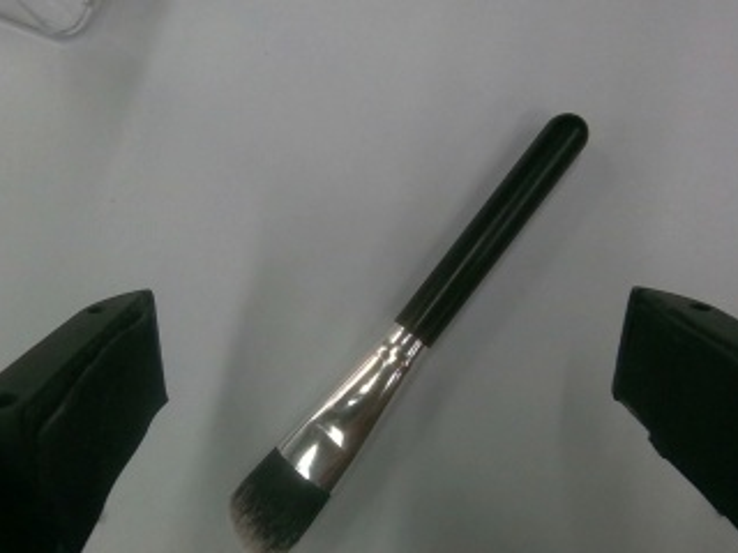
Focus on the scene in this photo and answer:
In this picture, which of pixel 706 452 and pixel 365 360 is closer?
pixel 706 452

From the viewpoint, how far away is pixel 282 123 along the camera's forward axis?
0.14m

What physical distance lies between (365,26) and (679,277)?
0.377 ft

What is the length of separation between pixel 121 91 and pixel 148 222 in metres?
0.04

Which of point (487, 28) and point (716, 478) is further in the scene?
point (487, 28)

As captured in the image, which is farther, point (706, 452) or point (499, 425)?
point (499, 425)

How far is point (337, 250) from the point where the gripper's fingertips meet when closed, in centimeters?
3.3

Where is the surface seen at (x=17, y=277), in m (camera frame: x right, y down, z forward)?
(-0.101, 0.000, 0.137)

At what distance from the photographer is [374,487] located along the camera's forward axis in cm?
13.6

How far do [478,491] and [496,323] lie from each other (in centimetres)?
4.6

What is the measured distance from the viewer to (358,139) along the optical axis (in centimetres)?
14.4

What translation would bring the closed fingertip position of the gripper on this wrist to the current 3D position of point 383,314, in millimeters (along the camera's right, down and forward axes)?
(2, 3, 26)

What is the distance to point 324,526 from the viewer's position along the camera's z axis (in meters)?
0.14

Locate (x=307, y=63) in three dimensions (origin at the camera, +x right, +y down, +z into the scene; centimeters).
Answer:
(-1.8, -6.3, 14.6)

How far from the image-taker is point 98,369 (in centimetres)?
6.9

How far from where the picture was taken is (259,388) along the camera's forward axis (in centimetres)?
13.7

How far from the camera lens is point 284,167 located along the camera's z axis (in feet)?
0.47

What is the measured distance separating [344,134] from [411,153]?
20mm

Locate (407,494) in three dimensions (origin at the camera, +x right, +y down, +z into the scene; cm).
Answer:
(1.0, 5.9, 13.6)

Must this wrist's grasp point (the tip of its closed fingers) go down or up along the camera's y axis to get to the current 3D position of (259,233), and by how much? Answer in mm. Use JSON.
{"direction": "up", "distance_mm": 20}

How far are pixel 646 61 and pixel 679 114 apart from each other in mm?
18

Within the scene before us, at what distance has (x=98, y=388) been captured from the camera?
69 mm

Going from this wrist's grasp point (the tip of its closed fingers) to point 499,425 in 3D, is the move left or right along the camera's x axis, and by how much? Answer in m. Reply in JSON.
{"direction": "right", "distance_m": 0.033}

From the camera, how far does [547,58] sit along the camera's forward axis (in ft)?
0.49

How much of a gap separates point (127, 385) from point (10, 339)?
0.277ft
